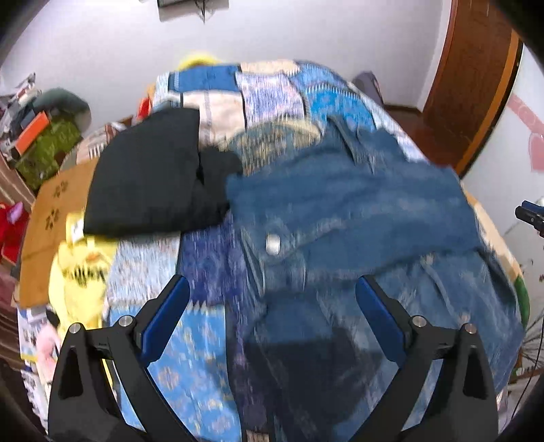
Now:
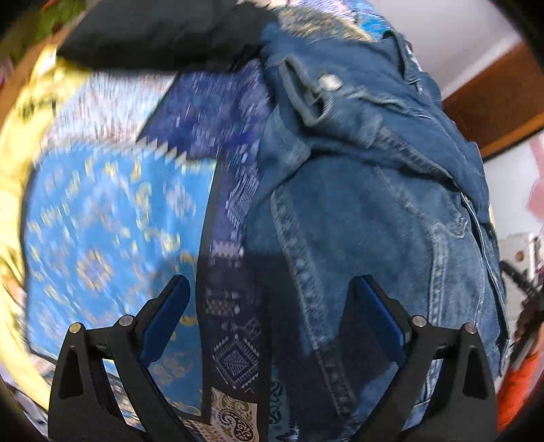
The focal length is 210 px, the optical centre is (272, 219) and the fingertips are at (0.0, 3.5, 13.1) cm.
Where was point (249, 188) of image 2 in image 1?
[244, 325]
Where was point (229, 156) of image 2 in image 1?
[230, 305]
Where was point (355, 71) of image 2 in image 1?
[297, 206]
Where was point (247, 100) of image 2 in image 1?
[232, 259]
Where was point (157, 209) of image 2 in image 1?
[198, 342]
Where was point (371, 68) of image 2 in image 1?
[314, 185]
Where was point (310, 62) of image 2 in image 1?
[258, 226]
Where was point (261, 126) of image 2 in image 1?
[242, 283]
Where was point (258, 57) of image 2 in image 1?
[230, 210]
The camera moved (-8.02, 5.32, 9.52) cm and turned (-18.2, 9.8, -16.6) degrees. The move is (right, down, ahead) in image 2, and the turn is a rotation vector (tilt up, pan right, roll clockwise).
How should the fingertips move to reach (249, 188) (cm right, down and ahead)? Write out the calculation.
Same point in image 1: (244, 325)
Lens distortion: too large to triangulate
Estimated depth ≈ 14.5 cm
Right of the camera = (x - centre x) × depth / focal length = (249 - 272) × 14.5 / 210 = -1.6 cm
Down from the camera = (y - centre y) × depth / focal length = (188 - 219) × 14.5 / 210 = -2.1 cm
From the fingertips = (right, down, depth) - fingertips = (-1.6, -2.1, 14.5) - (0.0, 3.5, 13.1) = (-1.6, -5.6, 1.4) cm
Would the fingertips close on that exact spot? no
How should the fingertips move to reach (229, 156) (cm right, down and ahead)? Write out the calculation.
Same point in image 1: (230, 305)
Lens distortion: too large to triangulate
Estimated depth ≈ 16.0 cm
Right of the camera ≈ -3.4 cm
Down from the camera ≈ -5.1 cm
From the fingertips = (right, down, depth) - fingertips = (-3.4, -5.1, 16.0) - (0.0, 3.5, 13.1) = (-3.4, -8.6, 2.9) cm
Would the fingertips close on that exact spot? no
